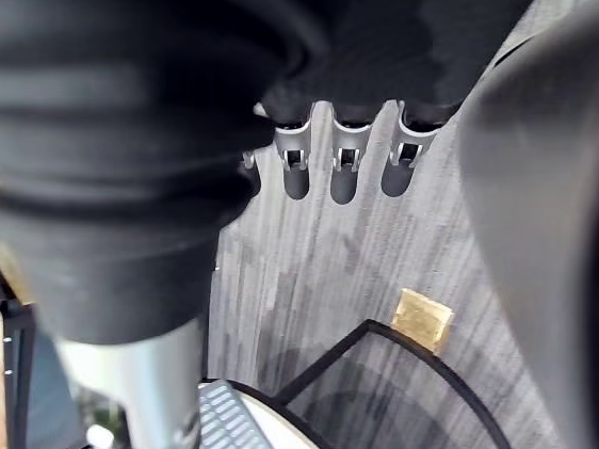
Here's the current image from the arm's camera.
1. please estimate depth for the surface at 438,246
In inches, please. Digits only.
24.5
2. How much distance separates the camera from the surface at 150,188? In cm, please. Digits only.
5.4
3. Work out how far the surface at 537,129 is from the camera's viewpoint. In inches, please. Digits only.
5.2
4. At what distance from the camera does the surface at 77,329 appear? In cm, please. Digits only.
6.3
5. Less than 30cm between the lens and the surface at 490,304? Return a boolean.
false
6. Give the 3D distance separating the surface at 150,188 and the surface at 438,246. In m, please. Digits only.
0.640
